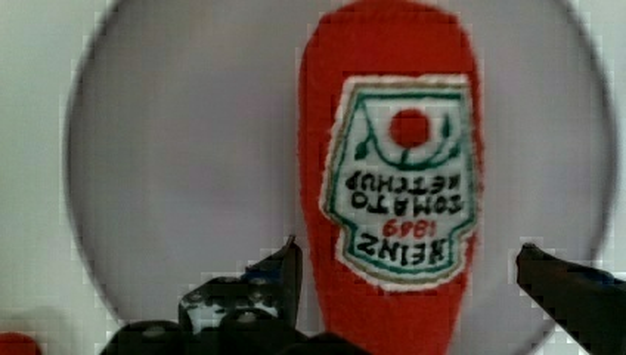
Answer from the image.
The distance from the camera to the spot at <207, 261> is 21 centimeters.
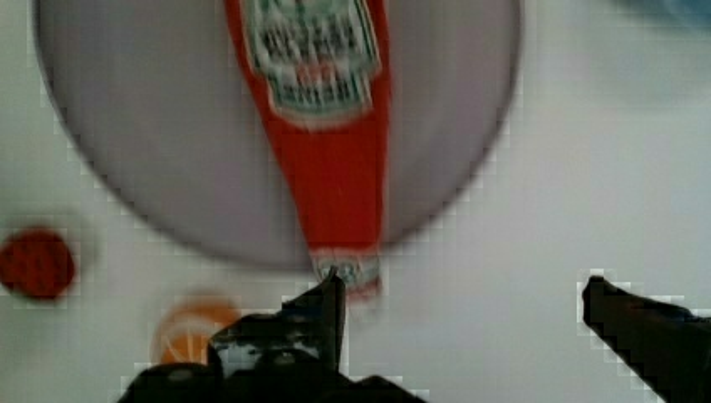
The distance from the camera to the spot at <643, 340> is 14 centimeters.
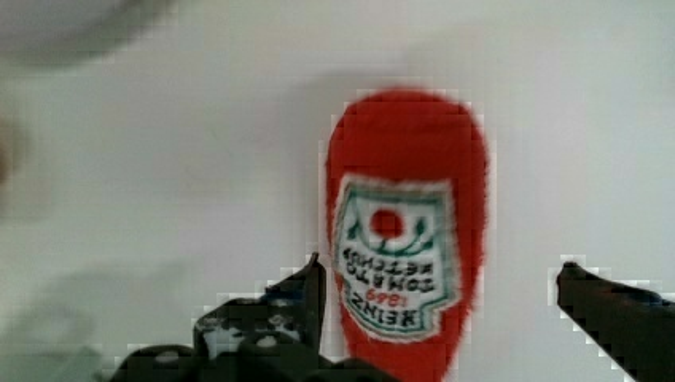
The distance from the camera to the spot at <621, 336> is 13 centimeters.
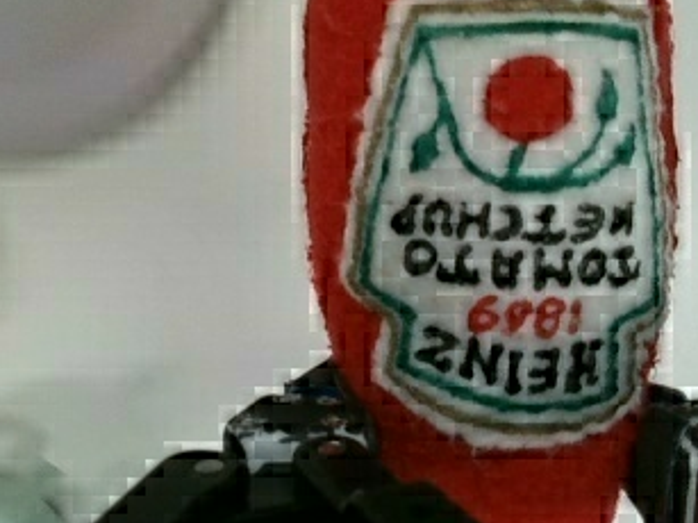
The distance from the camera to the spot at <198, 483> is 10 centimeters.
